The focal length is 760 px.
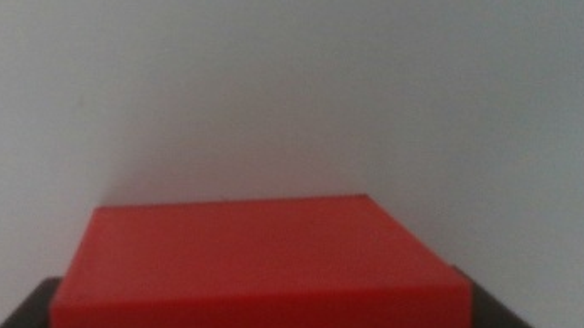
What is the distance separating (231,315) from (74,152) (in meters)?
0.058

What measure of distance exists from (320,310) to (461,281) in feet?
0.064

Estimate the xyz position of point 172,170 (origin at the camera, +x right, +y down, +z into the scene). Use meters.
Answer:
(-0.022, 0.001, 0.140)

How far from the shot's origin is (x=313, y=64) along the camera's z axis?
0.147 metres

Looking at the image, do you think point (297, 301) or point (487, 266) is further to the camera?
point (487, 266)

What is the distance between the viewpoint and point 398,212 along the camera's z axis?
0.153 m

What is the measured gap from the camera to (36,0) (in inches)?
5.19

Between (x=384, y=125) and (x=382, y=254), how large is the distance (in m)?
0.046

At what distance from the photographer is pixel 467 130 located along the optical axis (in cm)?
15.3

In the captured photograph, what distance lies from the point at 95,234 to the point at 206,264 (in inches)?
1.02

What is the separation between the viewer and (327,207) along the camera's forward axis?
0.141m

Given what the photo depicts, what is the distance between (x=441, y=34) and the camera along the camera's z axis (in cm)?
15.0

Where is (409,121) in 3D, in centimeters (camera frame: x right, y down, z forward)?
(2.3, -0.8, 15.2)

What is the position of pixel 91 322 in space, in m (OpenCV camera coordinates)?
(-0.024, 0.019, 0.089)

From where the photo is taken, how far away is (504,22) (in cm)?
15.2

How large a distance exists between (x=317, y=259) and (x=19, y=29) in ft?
0.224

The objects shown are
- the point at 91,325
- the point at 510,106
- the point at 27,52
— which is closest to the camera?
the point at 91,325

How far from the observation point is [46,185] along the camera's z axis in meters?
0.136

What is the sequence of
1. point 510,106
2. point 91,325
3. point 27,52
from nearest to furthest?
point 91,325 → point 27,52 → point 510,106

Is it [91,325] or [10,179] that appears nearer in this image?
[91,325]

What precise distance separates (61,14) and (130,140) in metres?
0.026

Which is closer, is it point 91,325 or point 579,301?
point 91,325

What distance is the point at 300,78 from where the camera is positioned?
0.147 m
